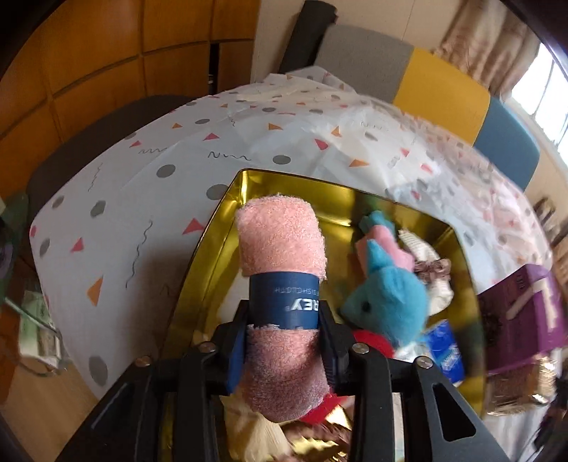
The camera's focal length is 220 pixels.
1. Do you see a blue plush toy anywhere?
Yes.
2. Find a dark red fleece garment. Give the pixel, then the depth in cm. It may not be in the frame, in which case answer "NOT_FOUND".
NOT_FOUND
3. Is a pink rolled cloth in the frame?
Yes.
